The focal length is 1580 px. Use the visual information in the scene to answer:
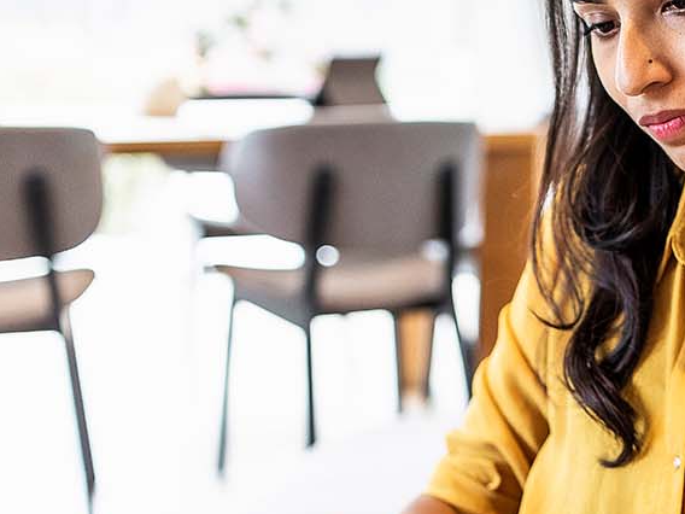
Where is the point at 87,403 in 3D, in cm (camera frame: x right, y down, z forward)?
(-59, 34, 365)

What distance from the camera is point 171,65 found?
6.53 meters

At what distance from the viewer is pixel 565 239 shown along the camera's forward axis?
1175mm

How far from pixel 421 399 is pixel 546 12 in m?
2.66

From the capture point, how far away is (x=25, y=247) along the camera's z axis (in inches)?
99.1

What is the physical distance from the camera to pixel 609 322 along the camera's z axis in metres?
1.13

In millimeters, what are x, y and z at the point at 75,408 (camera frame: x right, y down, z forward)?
(-445, 254, 2629)

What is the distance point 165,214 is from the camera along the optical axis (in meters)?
6.72

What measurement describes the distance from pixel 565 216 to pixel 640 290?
0.30 feet

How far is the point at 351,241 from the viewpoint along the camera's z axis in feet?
9.50

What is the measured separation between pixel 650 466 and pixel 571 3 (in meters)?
0.30

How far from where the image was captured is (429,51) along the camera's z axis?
7.06 meters

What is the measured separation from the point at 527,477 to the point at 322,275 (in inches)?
66.8

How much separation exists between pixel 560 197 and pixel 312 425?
1933 mm

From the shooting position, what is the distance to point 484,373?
4.08ft

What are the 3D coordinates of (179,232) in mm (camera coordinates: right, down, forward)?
(-694, -108, 6742)

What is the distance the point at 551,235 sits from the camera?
120 cm
